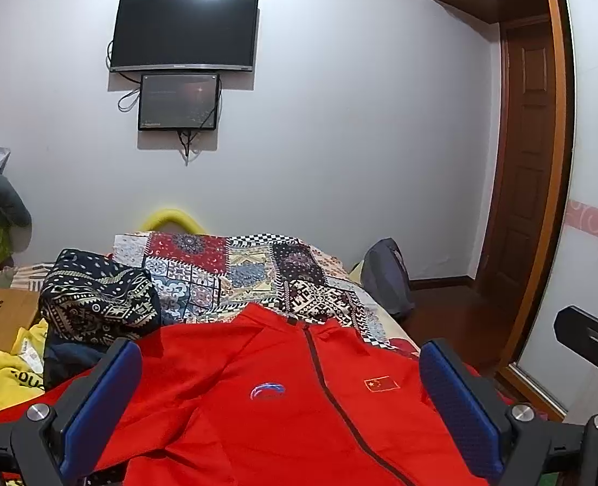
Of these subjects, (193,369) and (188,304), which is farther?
(188,304)

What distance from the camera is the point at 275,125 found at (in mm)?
1697

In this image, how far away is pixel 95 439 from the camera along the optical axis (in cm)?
7.1

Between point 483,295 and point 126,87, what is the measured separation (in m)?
2.708

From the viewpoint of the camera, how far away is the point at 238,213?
5.889ft

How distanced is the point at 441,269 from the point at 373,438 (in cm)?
216.0

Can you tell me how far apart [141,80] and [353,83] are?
3.783ft

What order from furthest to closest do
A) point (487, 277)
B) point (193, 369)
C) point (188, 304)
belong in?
1. point (487, 277)
2. point (188, 304)
3. point (193, 369)

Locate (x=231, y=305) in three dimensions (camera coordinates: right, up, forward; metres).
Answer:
(-0.171, -0.160, 0.831)

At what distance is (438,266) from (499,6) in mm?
1960

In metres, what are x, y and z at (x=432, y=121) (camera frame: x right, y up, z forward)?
(0.878, 0.789, 1.945)

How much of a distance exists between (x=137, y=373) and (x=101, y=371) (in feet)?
0.069

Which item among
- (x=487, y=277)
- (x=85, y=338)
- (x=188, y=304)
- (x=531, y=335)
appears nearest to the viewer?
(x=85, y=338)

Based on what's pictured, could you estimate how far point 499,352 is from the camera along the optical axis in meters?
1.537

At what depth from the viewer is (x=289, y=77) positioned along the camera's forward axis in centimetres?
163.4

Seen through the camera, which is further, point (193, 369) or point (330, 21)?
point (330, 21)

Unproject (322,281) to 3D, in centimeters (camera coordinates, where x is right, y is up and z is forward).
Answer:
(6.8, -11.0, 96.2)

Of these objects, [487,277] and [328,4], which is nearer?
[328,4]

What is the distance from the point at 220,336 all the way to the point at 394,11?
207.2 centimetres

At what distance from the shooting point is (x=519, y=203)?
189.4 centimetres

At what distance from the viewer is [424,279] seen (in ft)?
7.602

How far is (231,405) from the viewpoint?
1.507 ft

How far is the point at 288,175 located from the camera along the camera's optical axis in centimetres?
180.5
